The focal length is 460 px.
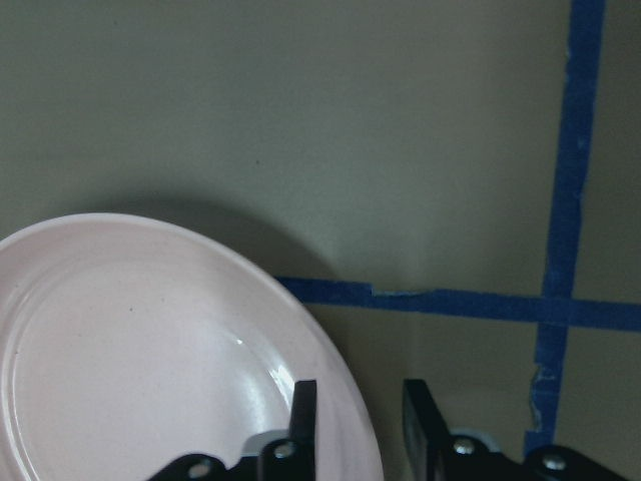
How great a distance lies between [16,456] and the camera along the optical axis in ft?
0.72

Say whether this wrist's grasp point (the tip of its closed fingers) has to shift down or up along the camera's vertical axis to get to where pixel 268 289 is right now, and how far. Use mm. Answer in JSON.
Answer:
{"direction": "up", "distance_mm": 41}

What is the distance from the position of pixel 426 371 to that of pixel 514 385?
0.03 meters

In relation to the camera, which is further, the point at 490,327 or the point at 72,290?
the point at 72,290

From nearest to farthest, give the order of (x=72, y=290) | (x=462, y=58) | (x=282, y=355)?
(x=462, y=58) < (x=282, y=355) < (x=72, y=290)

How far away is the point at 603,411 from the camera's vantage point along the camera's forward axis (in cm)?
16.5

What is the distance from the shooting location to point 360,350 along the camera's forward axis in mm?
182

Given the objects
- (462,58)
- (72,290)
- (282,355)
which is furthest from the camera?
(72,290)

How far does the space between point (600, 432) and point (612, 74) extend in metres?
0.12

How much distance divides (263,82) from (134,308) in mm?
107

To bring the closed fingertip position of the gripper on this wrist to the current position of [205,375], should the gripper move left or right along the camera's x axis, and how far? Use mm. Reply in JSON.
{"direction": "left", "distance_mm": 62}

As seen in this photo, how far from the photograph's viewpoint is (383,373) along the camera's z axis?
18.1 centimetres

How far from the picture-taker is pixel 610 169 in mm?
152

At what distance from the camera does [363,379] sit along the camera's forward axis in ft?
0.60

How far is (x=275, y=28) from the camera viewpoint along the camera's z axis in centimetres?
16.8

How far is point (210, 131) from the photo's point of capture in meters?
0.18

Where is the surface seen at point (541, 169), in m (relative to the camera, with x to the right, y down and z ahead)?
(0.074, -0.024, 0.157)

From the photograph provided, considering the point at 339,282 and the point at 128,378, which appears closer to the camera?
the point at 339,282

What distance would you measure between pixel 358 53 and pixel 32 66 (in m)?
0.14

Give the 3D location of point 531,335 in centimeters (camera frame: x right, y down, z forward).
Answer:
(7.5, 3.3, 16.6)

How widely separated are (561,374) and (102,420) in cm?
19.4

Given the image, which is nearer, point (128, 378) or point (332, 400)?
point (332, 400)

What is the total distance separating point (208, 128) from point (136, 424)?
5.27 inches

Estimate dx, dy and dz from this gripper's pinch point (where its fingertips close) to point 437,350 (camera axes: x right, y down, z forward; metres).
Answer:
(0.030, -0.017, 0.015)

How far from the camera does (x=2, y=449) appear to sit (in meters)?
0.22

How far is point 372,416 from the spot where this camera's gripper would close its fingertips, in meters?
0.03

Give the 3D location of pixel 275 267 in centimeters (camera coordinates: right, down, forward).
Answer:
(-1.9, 1.0, 18.4)
